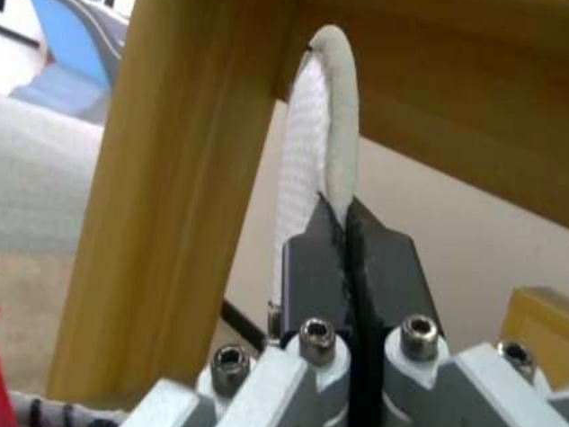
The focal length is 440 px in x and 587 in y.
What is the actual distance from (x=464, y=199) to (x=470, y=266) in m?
0.117

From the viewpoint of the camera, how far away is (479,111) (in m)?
0.703

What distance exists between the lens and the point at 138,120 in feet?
2.492

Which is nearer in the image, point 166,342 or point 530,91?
point 530,91

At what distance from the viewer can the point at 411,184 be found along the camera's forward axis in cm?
107.9

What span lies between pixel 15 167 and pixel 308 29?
1651mm

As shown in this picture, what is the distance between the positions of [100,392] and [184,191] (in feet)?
1.093

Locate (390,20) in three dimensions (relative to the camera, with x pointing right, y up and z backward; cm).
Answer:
(19.8, 26.9, -80.7)

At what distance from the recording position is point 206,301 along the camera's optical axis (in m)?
1.005

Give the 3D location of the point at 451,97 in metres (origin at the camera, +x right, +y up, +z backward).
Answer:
(0.285, 0.148, -0.733)

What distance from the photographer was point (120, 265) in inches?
31.83

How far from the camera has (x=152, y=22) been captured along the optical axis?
729 mm

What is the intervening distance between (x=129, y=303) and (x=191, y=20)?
0.413 metres

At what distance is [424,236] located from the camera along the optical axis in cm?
104.8

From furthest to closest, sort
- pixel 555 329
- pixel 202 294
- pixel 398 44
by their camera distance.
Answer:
1. pixel 202 294
2. pixel 398 44
3. pixel 555 329

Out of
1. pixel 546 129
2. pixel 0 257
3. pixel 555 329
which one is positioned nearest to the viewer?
pixel 555 329

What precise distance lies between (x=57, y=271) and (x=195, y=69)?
763mm

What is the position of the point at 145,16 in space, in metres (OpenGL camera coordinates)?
(-0.225, 0.239, -0.720)

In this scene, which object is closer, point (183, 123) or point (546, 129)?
point (546, 129)

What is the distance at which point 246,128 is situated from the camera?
37.61 inches

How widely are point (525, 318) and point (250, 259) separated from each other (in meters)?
1.058

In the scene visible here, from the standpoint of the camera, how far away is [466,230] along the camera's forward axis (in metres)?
0.991

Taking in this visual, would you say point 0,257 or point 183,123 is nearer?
point 183,123
